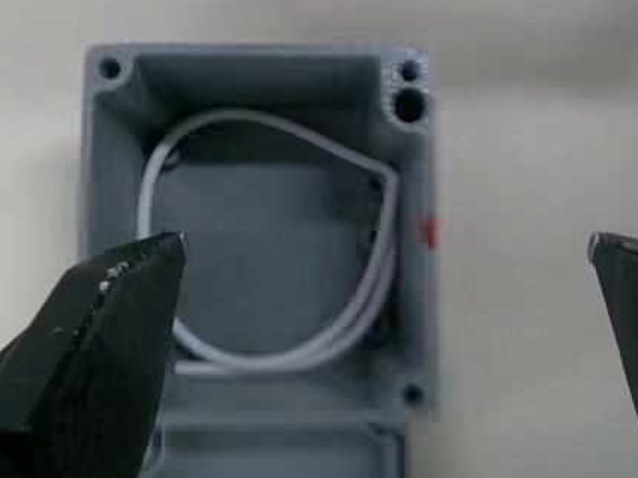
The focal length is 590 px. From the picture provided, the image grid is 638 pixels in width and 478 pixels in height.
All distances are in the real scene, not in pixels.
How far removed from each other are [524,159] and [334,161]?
1.94 inches

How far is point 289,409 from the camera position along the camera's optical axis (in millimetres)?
128

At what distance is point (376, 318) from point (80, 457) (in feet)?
0.301

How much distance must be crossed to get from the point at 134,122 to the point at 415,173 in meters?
0.066

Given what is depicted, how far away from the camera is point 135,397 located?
0.079 m

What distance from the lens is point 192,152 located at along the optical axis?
0.153 m

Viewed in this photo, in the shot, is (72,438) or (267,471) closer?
(72,438)

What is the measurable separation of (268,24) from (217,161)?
0.132ft

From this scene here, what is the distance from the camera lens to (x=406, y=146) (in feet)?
0.409

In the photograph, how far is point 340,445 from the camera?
0.149 meters

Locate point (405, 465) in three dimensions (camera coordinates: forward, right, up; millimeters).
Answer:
(148, 21, -56)

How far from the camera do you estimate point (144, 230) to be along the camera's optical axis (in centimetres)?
14.3

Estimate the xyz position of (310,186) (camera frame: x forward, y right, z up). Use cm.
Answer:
(15.4, -0.2, 1.4)

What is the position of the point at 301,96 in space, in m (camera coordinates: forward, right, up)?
(0.142, -0.004, 0.035)

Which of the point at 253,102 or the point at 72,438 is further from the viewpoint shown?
the point at 253,102

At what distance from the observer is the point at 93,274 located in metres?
0.075

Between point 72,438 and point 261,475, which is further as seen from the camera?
point 261,475

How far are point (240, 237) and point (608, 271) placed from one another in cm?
8.9

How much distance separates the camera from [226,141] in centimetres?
15.4

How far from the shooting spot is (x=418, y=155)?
4.80 inches

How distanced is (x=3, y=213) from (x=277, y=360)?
0.080m
